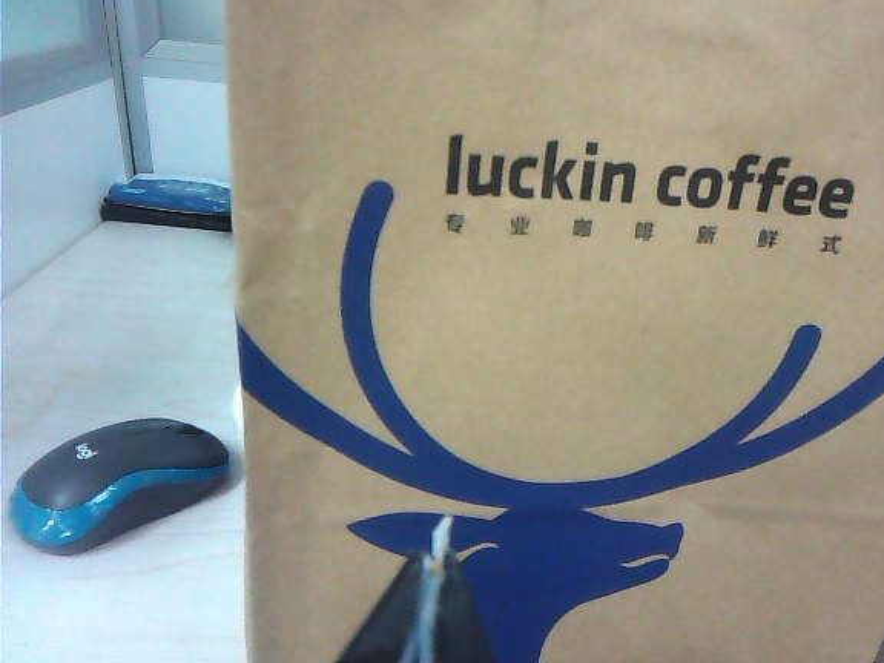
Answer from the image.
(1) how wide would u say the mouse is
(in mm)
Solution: I'd put it at 50 mm.
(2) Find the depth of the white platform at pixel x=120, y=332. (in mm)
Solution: The white platform at pixel x=120, y=332 sits about 486 mm away.
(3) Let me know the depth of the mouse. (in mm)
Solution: About 317 mm.
